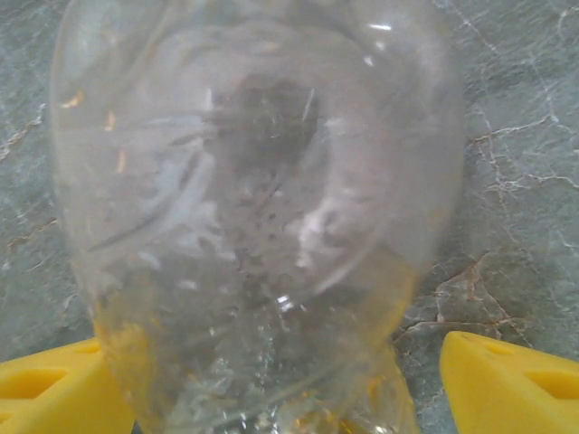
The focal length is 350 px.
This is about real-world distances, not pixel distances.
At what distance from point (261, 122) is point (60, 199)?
101 mm

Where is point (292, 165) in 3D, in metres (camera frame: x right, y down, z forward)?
(0.000, -0.012, 0.091)

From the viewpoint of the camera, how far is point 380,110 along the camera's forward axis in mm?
93

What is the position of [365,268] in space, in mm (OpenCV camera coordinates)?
(19, 14, 91)

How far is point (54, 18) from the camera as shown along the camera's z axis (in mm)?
132

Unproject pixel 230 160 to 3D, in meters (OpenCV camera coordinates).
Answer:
(-0.016, -0.014, 0.091)

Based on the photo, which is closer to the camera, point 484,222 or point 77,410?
point 77,410

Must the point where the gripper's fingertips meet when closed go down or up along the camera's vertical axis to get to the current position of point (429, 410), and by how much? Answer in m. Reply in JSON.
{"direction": "down", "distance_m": 0.023}

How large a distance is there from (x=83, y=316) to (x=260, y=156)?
0.112 meters

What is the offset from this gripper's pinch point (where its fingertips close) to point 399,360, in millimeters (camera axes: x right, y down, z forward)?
(31, 9, 12)

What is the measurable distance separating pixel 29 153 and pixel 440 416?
17.9cm

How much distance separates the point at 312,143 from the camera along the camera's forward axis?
92 millimetres

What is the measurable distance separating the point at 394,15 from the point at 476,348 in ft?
0.281

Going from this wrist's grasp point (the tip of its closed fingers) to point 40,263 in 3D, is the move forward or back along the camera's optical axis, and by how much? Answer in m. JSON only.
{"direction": "forward", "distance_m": 0.057}

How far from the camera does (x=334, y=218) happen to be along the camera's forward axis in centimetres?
9.0

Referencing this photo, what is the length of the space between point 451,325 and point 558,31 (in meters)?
0.079

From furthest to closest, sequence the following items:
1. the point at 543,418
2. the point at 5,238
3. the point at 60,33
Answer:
the point at 5,238 > the point at 60,33 > the point at 543,418

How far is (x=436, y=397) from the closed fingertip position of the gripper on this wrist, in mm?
47

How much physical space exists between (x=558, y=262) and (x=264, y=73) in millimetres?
90

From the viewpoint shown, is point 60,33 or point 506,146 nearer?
point 506,146

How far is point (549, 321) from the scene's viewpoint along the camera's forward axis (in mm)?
91

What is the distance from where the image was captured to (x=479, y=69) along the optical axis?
89 mm

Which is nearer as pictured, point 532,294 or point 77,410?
point 77,410

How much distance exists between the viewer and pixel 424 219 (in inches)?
3.77

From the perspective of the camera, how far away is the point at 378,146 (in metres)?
0.093

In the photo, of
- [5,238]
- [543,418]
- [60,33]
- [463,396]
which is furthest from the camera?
[5,238]

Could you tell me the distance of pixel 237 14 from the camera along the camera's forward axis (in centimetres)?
9.6
